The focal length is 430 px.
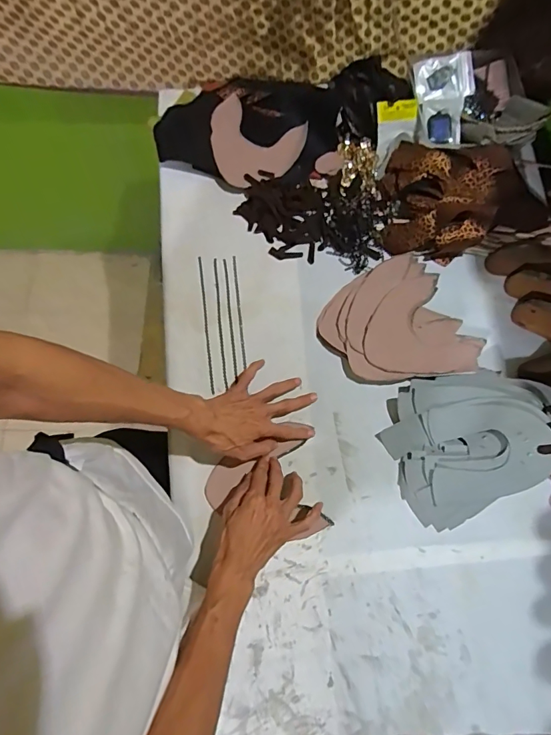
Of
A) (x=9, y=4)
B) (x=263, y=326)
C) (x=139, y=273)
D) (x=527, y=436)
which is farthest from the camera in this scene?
(x=139, y=273)

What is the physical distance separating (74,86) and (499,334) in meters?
0.986

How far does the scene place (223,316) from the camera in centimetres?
71.0

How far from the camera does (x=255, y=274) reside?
0.729m

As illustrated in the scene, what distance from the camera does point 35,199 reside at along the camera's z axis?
1358 millimetres

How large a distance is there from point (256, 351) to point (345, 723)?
53.0 centimetres

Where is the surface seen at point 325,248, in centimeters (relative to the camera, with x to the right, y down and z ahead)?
(8.7, -20.5, 74.3)

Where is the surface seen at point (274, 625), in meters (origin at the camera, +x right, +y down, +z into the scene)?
(0.000, 0.358, 0.590)

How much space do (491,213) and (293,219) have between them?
0.318 metres

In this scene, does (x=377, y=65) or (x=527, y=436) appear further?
(x=377, y=65)

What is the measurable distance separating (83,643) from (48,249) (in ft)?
5.131

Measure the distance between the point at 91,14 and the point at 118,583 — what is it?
3.178 feet

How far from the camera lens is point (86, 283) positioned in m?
1.580

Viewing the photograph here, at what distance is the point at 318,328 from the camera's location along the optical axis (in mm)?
696

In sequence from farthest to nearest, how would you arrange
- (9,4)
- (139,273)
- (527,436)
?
1. (139,273)
2. (9,4)
3. (527,436)

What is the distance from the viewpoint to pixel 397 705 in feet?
1.844

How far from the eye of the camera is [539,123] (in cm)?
69.1

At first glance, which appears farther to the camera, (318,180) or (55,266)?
(55,266)

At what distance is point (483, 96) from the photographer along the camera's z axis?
761 mm

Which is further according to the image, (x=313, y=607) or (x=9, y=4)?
(x=9, y=4)

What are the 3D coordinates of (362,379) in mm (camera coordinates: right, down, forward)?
(139, 19, 672)

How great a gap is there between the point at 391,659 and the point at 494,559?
203 millimetres

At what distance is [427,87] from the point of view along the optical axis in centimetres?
76.5
